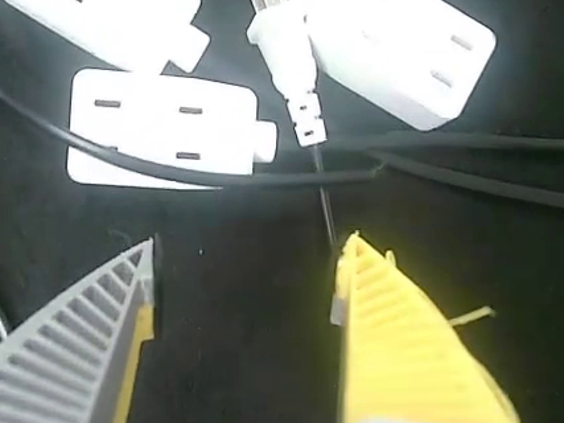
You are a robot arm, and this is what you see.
- Quick check: how far is the white two-prong plug @ 282,42 from the flat white outlet socket @ 163,122? [centimeters] A rough figure will do.
- 4 centimetres
- Is the surface at 111,130 more in the foreground than the surface at 233,302?
[A] No
[B] Yes
- B
- What's the length of the vector from the surface at 211,134 to the surface at 19,144?
[A] 6 centimetres
[B] 18 centimetres
[C] 10 centimetres
- A
- Estimate how far from the lens the flat white outlet socket @ 163,122 is.
[A] 10 centimetres
[B] 15 centimetres
- B
